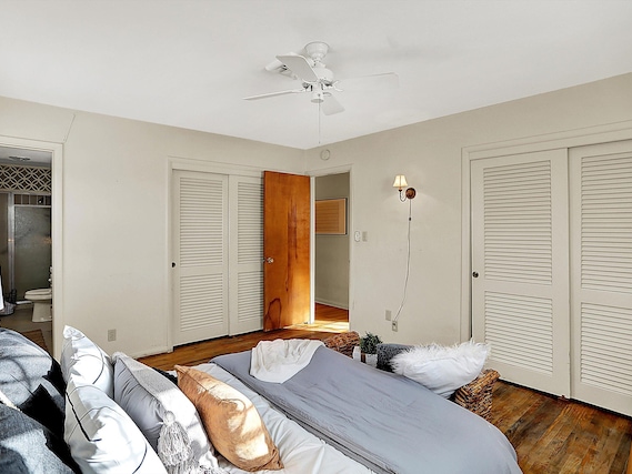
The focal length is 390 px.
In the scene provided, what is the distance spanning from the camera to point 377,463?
1381 mm

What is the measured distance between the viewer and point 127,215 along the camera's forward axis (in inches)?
148

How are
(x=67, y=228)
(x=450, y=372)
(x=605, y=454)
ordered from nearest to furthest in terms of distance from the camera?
(x=450, y=372) → (x=605, y=454) → (x=67, y=228)

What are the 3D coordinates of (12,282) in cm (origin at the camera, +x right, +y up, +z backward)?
(-461, -69, -568)

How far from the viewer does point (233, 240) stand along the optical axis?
4725 millimetres

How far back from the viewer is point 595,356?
9.88 ft

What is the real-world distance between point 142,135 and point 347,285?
3940mm

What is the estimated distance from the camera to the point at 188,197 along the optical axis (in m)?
4.33

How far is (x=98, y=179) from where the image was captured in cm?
358

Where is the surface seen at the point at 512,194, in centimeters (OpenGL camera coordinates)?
(169, 36, -340)

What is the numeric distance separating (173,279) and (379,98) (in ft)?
9.27

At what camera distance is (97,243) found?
3.59 meters

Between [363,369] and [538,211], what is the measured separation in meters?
2.16

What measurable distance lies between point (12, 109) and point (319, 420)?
3.50m

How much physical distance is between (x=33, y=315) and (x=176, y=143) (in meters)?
3.31

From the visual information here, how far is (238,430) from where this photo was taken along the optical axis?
1288mm

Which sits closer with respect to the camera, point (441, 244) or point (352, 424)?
point (352, 424)

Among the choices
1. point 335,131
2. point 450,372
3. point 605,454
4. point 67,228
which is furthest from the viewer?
point 335,131

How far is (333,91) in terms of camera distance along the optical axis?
3.04 metres

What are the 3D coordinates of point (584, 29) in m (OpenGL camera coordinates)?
(1.48, 1.14, -2.18)

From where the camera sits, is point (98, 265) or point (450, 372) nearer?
point (450, 372)

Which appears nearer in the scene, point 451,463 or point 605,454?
point 451,463

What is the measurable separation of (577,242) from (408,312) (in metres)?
1.64
